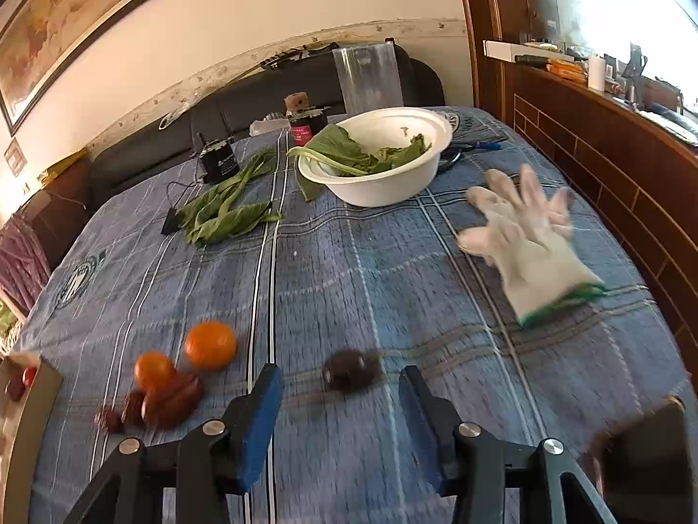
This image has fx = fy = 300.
### Would turning the camera right swing it away from or toward the white glove?
toward

### If y increases upward from the bottom of the image, is the y of the dark round fruit at (349, 370) minus the y of the white glove positive or negative?
negative

### If paper is unrolled rightward across the image from beyond both, which of the white glove or the dark round fruit at (349, 370) vanishes under it first?
the dark round fruit

